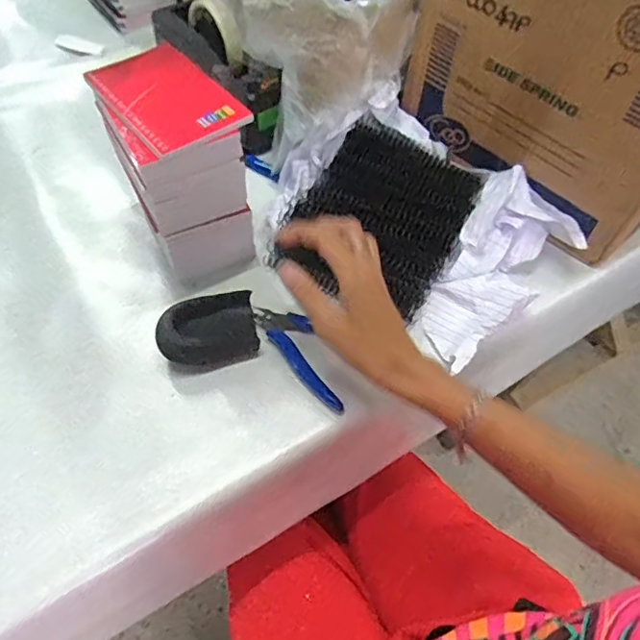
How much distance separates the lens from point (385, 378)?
39.7 cm

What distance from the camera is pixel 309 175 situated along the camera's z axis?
1.886ft

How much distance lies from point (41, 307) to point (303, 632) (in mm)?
395

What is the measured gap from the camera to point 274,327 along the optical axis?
0.491 meters

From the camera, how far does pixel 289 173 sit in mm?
573

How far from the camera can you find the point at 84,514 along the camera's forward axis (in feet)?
1.303

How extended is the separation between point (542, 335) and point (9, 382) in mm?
514

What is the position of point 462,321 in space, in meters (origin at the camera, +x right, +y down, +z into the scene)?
(0.131, 0.001, 0.500)

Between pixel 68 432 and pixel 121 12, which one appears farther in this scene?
pixel 121 12

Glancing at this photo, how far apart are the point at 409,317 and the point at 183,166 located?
0.775 ft

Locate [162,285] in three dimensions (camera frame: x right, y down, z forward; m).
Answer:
(-0.150, -0.032, 0.517)

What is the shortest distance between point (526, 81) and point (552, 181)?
3.88 inches

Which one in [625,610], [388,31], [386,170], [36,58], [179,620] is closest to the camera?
[625,610]

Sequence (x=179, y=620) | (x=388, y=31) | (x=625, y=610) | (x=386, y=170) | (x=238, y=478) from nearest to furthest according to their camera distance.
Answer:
(x=625, y=610), (x=238, y=478), (x=388, y=31), (x=386, y=170), (x=179, y=620)

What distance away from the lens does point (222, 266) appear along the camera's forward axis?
51.8 cm

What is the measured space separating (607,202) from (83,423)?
49.7 centimetres

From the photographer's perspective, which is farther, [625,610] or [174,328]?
[174,328]

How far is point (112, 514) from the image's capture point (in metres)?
0.397

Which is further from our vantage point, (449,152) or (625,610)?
(449,152)

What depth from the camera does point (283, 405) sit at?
454 millimetres

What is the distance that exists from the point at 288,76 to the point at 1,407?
39.6 centimetres

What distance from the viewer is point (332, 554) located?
589 millimetres

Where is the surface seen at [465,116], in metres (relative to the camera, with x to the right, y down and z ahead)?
(0.150, -0.209, 0.559)
